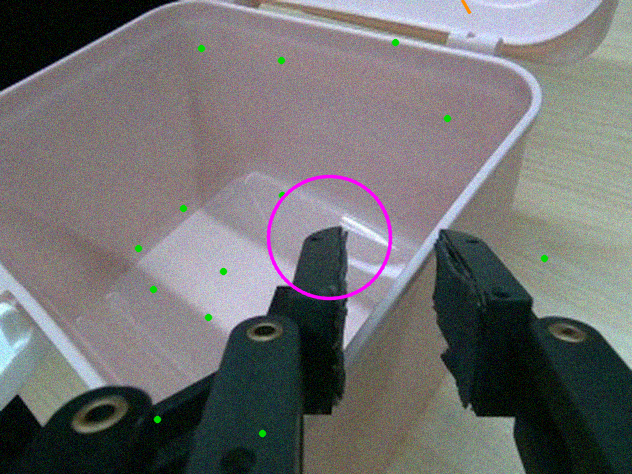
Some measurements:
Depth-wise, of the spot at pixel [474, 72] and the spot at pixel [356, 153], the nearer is the spot at pixel [474, 72].
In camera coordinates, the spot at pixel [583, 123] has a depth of 29.7 cm.
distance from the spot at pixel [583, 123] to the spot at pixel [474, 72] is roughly 19.4 cm
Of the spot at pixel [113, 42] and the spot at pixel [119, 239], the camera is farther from the spot at pixel [119, 239].
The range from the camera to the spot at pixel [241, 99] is 27.6 cm.
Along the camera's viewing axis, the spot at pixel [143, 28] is 24.0 cm out.
